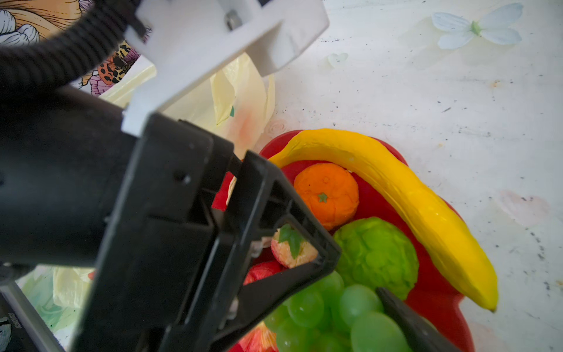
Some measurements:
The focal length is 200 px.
- In the wrist camera, up or down from the end effector centerline, how far is the banana at 350,149?
1: 3 cm down
2: 3 cm up
- 2
- Work out how far the gripper fingertips are from the red plate at 435,298.
1: 13 cm
2: 7 cm
- 1
- Checking alignment with the banana at 350,149: does the arm go left or right?
1: left
2: right
- 2
